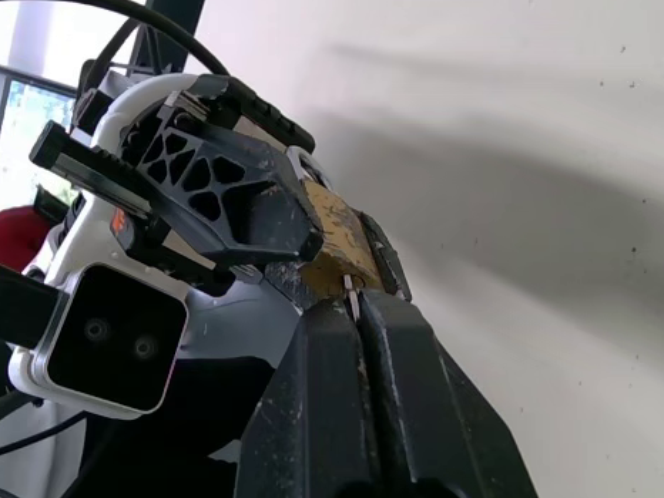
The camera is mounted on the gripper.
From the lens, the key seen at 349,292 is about 0.10 m away.
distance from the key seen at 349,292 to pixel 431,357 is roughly 0.03 m
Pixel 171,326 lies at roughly 0.18 m from the camera.
